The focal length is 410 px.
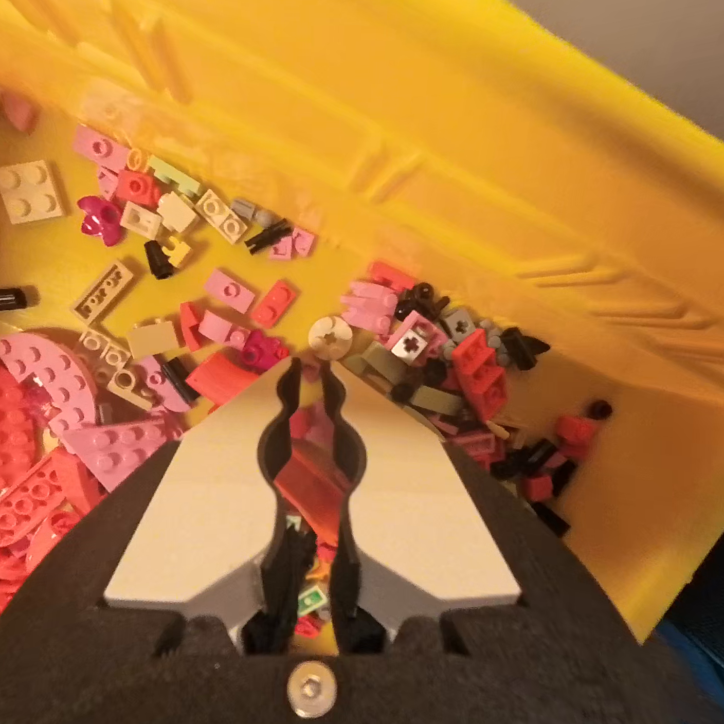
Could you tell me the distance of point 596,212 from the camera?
75mm

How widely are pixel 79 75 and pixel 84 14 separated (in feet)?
0.101

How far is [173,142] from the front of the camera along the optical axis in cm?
11.5

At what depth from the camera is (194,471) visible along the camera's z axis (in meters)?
0.082

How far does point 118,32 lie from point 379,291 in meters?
0.096

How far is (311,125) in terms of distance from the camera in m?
0.081

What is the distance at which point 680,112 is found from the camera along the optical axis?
0.171 metres

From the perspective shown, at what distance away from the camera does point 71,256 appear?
0.134 meters

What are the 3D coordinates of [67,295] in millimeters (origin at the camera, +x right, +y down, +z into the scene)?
(-103, -23, 136)

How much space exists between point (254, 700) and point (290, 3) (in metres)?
0.085

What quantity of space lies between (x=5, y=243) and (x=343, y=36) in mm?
135

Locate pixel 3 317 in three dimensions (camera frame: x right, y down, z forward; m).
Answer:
(-0.125, -0.015, 0.132)

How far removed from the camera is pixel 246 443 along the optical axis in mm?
91

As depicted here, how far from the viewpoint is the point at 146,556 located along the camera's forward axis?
63 millimetres

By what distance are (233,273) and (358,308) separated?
0.046m

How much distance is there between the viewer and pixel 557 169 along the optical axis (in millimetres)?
69

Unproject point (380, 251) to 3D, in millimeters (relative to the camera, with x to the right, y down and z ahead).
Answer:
(4, -34, 138)

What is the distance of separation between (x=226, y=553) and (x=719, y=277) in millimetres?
96
